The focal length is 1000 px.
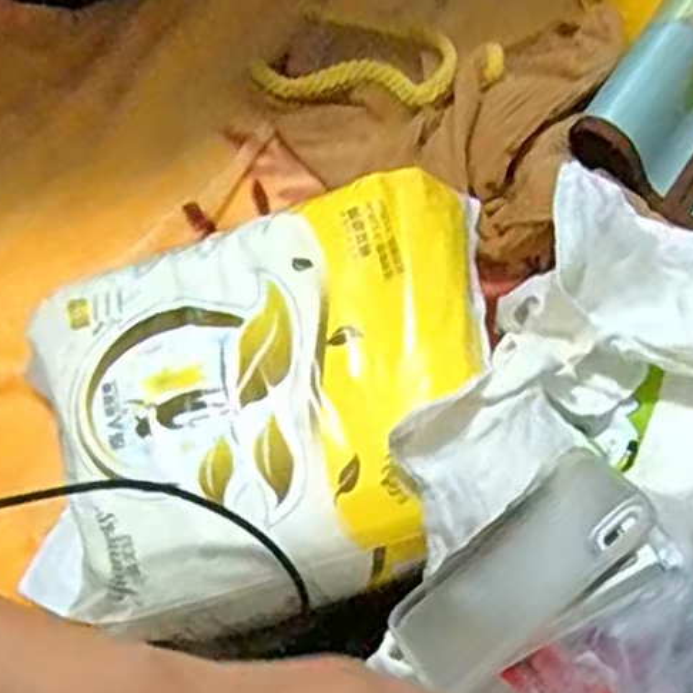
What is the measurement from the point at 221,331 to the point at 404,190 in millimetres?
138

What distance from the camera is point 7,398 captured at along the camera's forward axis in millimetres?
756

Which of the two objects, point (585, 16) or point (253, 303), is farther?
point (585, 16)

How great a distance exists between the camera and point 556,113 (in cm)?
76.2

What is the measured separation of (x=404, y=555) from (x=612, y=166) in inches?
13.81

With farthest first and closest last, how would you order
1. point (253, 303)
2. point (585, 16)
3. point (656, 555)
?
point (585, 16) → point (253, 303) → point (656, 555)

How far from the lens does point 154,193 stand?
83.0cm

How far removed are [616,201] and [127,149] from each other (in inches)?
16.00

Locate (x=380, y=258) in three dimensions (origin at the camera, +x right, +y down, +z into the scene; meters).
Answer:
(0.020, -0.051, 0.599)

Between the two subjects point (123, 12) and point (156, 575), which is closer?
point (156, 575)

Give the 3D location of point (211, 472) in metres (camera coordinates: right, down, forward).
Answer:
(-0.077, 0.072, 0.569)

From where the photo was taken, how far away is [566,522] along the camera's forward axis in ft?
1.800

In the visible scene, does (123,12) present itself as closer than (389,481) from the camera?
No

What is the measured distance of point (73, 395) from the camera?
2.010 feet

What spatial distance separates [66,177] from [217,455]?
372 mm

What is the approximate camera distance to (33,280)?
79.9 centimetres

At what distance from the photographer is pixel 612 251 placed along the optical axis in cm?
67.5

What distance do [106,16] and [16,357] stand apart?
33.9 centimetres

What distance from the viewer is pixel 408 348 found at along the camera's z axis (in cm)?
57.4

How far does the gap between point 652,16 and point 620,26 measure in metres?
0.025

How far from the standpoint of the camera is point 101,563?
57.3 centimetres

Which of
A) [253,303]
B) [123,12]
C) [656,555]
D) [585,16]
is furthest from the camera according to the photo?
[123,12]

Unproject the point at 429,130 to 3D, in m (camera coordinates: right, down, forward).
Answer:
(0.064, -0.166, 0.785)
